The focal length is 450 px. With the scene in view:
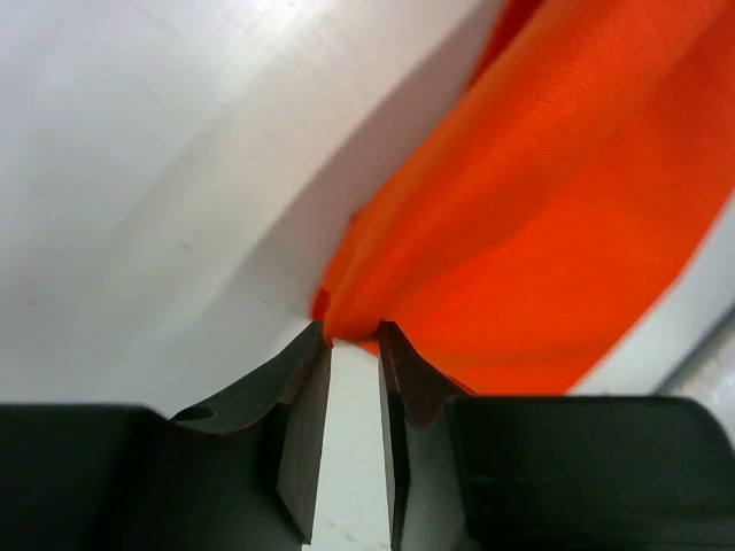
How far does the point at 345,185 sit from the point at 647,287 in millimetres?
203

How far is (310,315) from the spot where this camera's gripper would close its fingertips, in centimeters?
7.5

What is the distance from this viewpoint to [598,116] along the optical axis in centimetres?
13.9

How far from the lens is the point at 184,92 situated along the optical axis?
6.55 inches

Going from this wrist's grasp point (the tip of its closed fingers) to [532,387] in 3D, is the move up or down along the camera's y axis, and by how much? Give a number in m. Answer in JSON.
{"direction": "down", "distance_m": 0.046}

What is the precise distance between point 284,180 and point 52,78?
86 mm

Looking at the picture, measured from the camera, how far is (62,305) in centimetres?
18.0

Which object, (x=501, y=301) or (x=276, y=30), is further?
(x=501, y=301)

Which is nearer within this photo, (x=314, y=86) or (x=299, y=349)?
(x=299, y=349)

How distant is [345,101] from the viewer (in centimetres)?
18.8

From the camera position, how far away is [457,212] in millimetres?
144

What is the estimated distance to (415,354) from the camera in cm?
11.1

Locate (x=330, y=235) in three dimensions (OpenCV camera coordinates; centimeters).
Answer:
(-1.9, -2.1, 20.9)

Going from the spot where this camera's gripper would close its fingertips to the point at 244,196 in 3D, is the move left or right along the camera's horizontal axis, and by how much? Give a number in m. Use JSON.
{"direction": "left", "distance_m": 0.047}

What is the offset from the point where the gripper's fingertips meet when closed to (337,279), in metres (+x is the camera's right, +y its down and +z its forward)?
(-0.010, -0.017, 0.060)

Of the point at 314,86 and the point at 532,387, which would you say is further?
the point at 532,387

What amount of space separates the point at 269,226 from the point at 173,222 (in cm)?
3.9

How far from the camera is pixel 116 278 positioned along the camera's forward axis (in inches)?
7.22

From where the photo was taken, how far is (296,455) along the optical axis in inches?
3.65

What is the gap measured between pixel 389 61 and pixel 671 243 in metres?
0.206

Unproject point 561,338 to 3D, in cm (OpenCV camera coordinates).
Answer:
(11.1, 3.3, 26.1)

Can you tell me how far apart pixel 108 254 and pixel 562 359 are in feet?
0.796

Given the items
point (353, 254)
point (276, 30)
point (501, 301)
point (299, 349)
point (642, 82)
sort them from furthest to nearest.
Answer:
point (501, 301)
point (353, 254)
point (276, 30)
point (642, 82)
point (299, 349)

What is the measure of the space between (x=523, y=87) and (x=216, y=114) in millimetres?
113

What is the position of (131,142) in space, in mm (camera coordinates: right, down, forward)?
(-90, -52, 167)

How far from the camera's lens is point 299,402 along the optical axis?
3.69 inches

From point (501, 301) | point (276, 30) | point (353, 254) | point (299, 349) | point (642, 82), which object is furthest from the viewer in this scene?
point (501, 301)
